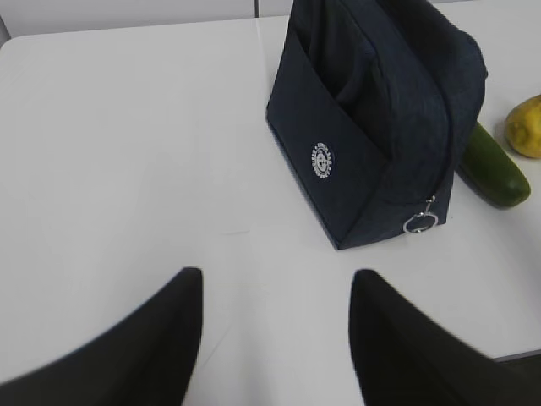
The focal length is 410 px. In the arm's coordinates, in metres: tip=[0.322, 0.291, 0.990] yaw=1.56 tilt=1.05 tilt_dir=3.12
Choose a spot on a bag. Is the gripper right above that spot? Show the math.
Bag: at (378, 95)
Where the gripper would land: below the image
Offset right in the image: about 0.072 m
Offset up in the image: about 0.184 m
Image right, in the arm's axes = (cos(yaw), sin(yaw)) = (cos(1.56), sin(1.56)) = (0.011, 1.000)
Image up, in the arm's axes = (-sin(yaw), cos(yaw)) = (-1.000, 0.011)
Move = offset right * image right + offset up * image up = 0.072 * (0.011, 1.000) + 0.184 * (-1.000, 0.011) = (-0.183, 0.074) m
New position = tip + move = (0.322, 0.291) + (-0.183, 0.074) = (0.139, 0.365) m
Distance to move = sqrt((-0.183)^2 + 0.074^2) = 0.197 m
Lined up (within 0.02 m)? 0.197 >= 0.02, so no
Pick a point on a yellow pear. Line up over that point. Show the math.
Yellow pear: at (522, 123)
Where the gripper would land: below the image
Offset right in the image: about 0.274 m
Offset up in the image: about 0.297 m
Image right, in the arm's axes = (cos(yaw), sin(yaw)) = (cos(1.56), sin(1.56)) = (0.011, 1.000)
Image up, in the arm's axes = (-sin(yaw), cos(yaw)) = (-1.000, 0.011)
Move = offset right * image right + offset up * image up = 0.274 * (0.011, 1.000) + 0.297 * (-1.000, 0.011) = (-0.294, 0.277) m
New position = tip + move = (0.322, 0.291) + (-0.294, 0.277) = (0.028, 0.568) m
Distance to move = sqrt((-0.294)^2 + 0.277^2) = 0.404 m
Lined up before the move (within 0.02 m)? 0.404 >= 0.02, so no
